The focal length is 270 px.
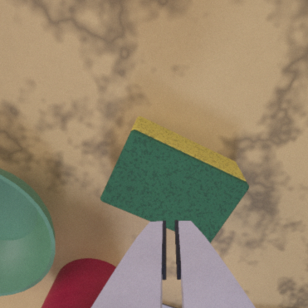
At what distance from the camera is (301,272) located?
9.86 inches

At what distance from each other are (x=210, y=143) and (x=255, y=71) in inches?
2.36

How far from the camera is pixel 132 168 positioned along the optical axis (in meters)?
0.174

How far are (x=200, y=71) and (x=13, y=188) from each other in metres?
0.177

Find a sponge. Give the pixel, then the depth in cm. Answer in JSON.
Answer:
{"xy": [173, 180], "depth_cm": 17.6}

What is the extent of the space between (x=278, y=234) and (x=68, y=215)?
18.9 cm

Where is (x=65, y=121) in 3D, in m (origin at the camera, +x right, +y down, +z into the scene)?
(-0.067, -0.024, 0.208)

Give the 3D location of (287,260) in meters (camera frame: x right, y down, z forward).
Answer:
(0.126, 0.100, 0.246)

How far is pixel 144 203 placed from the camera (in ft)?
0.602

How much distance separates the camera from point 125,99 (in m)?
0.199

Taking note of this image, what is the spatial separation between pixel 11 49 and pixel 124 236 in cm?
17.3

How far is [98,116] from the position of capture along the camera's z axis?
8.06 inches

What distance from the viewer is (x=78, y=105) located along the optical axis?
202 mm

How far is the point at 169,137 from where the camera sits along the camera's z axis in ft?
0.614

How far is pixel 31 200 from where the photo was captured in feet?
0.622
